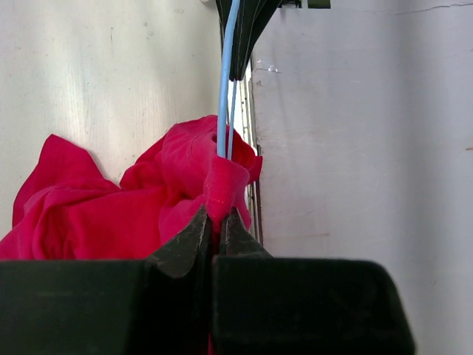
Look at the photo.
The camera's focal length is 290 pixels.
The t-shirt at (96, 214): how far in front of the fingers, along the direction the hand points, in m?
Roughly 0.102 m ahead of the tips.
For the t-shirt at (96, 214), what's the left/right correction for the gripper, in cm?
Looks like 15.4 cm left.
